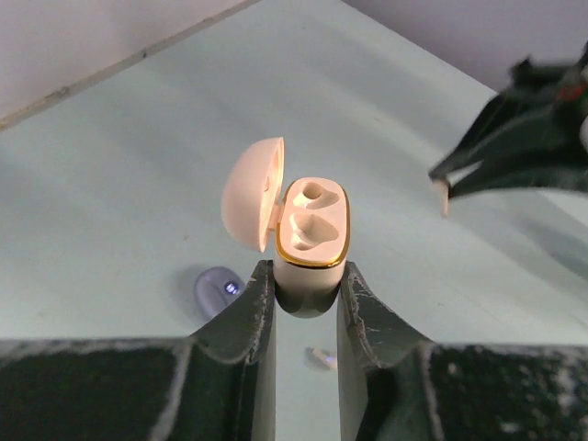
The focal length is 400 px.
Prompt: Range to the point at x=520, y=339? Use a full sentence.
Response: The point at x=520, y=339 has a depth from the camera of 43.8 centimeters.

Prompt: Along the viewing direction, how far away is the open cream-beige charging case @ x=310, y=230? Use a full sentence.
Response: From where the picture was taken, the open cream-beige charging case @ x=310, y=230 is about 12.6 centimeters away.

Prompt: distance camera the point at x=175, y=96
Use a full sentence.
Response: From where the picture was taken, the point at x=175, y=96 is about 54.8 centimeters away.

Prompt: The point at x=96, y=236 vs the point at x=175, y=50: is the first one farther from the camera? Answer yes or no.
Response: no

Prompt: Which of the point at x=560, y=152 or the point at x=328, y=245 is the shorter distance from the camera? Use a full sentence.
Response: Comparing the point at x=560, y=152 with the point at x=328, y=245, the nearer to the camera is the point at x=328, y=245.

Prompt: Distance of the point at x=429, y=162 from the lens? Use a full sentence.
Response: The range from the camera to the point at x=429, y=162 is 56.7 centimeters.

